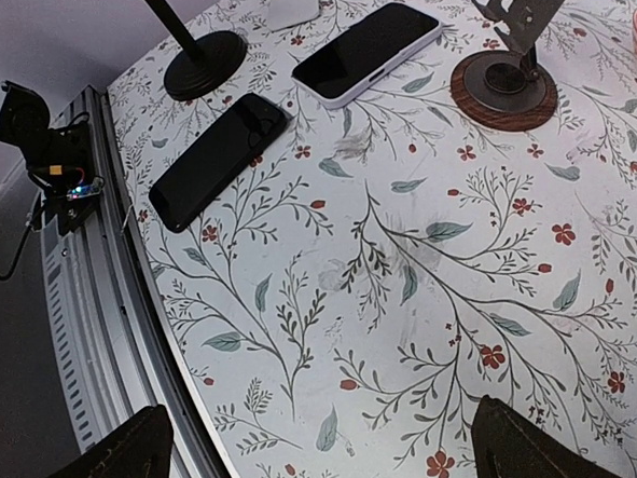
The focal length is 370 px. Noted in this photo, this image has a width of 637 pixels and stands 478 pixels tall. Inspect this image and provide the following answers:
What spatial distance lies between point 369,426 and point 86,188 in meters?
0.39

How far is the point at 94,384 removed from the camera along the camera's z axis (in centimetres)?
27.8

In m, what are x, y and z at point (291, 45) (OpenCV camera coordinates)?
(-0.030, -0.215, 0.371)

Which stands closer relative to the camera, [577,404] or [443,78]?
[577,404]

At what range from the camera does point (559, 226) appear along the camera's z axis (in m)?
0.21

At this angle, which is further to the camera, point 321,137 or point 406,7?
point 406,7

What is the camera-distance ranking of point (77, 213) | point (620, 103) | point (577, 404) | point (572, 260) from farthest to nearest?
1. point (77, 213)
2. point (620, 103)
3. point (572, 260)
4. point (577, 404)

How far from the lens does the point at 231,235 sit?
29.2 centimetres

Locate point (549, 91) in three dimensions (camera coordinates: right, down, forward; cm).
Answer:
(18.9, -12.1, 24.4)

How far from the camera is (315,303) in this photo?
0.813 ft

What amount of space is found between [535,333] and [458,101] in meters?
0.18

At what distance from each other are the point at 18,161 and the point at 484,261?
29.77 inches

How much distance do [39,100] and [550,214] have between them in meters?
0.51

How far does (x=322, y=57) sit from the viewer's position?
326 mm

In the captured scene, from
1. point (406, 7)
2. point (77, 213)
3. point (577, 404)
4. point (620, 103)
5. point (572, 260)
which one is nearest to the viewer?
point (577, 404)

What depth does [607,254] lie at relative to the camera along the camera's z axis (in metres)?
0.19

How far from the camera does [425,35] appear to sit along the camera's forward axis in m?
0.30

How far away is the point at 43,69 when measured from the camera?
456 mm

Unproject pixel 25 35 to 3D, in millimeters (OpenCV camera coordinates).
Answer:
(-471, -329, 396)

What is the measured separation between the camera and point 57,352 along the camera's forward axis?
12.08 inches

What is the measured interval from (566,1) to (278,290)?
0.43 metres

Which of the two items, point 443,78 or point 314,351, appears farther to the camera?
point 443,78

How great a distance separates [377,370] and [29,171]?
423mm
